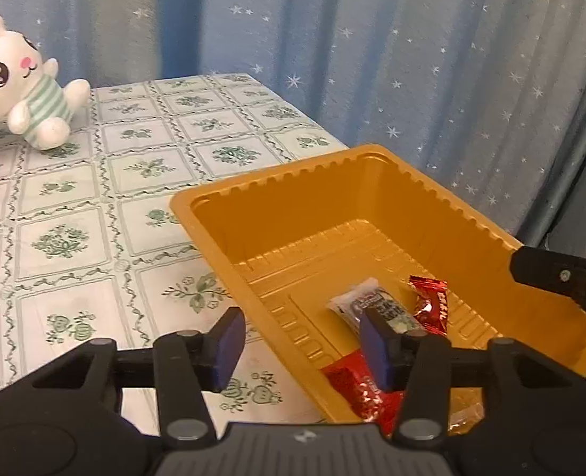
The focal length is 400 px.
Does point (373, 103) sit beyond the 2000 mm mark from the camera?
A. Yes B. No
B
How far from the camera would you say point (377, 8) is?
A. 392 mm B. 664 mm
B
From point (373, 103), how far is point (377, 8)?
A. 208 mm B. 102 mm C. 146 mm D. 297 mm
A
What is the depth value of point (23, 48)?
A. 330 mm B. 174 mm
A
